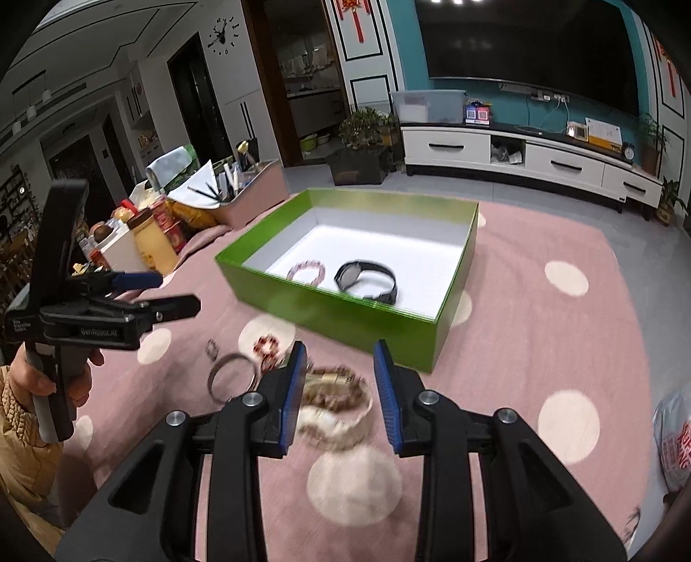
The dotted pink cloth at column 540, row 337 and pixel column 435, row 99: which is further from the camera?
pixel column 435, row 99

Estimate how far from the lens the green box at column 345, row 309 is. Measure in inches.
8.6 inches

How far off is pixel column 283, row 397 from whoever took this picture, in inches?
3.2 inches

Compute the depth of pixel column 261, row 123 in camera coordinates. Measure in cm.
240.5 centimeters

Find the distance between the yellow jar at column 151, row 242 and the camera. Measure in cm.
42.9 centimeters

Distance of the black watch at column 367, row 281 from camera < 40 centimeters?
yep

